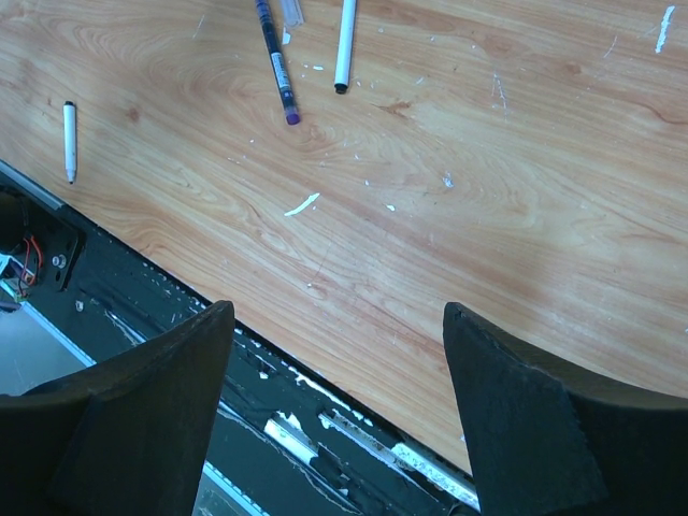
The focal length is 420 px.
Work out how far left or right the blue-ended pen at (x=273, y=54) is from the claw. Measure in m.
Approximately 0.047 meters left.
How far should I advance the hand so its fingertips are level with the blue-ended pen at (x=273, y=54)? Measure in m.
Estimated 0.253 meters.
